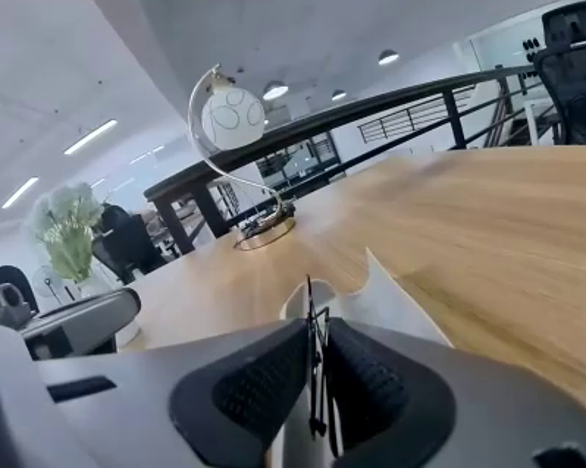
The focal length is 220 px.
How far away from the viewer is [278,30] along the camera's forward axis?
3251 mm

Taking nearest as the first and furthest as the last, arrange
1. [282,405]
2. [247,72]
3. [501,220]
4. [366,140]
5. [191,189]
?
1. [282,405]
2. [501,220]
3. [191,189]
4. [247,72]
5. [366,140]

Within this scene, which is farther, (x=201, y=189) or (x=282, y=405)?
(x=201, y=189)

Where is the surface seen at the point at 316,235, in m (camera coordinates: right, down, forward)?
(0.044, 0.003, 0.418)

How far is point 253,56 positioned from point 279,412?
5.48 m

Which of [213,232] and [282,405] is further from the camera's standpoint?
[213,232]

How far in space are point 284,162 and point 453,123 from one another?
21.840ft

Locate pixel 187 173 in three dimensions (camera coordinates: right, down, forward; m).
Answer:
(-0.371, -0.202, 0.724)

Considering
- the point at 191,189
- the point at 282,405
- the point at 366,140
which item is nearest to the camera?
the point at 282,405

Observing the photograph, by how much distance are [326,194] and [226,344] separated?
62.3 centimetres

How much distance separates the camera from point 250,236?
51.5 cm

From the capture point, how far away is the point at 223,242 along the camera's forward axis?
67.1 centimetres

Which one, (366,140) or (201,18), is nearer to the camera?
(201,18)

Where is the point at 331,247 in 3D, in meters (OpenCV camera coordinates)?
(0.061, 0.022, 0.349)

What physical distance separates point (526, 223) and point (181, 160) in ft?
19.17

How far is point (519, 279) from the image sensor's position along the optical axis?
12.8 cm

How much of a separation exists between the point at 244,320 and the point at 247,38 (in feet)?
15.87

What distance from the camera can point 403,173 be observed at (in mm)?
520

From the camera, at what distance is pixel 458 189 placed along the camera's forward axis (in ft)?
1.02

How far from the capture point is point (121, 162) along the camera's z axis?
15.014ft

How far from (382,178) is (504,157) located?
0.31 meters

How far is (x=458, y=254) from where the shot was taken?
0.19 m

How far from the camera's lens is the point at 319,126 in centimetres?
80.9
